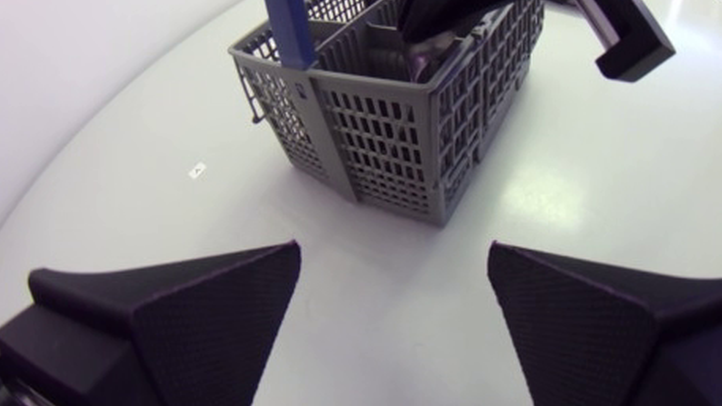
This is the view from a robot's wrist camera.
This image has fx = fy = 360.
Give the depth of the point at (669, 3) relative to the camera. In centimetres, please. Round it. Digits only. 34
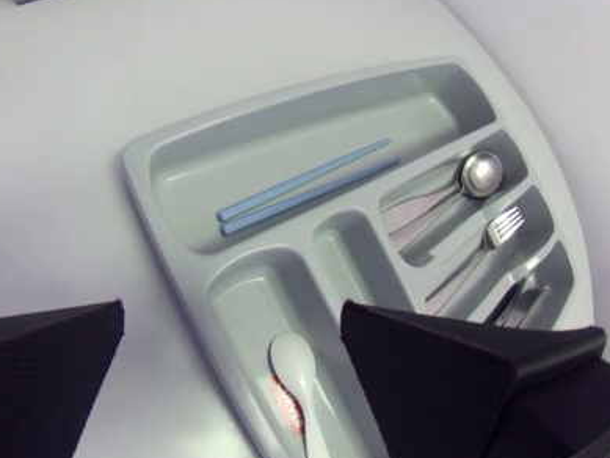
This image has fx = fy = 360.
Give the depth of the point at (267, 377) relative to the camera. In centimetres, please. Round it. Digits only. 20
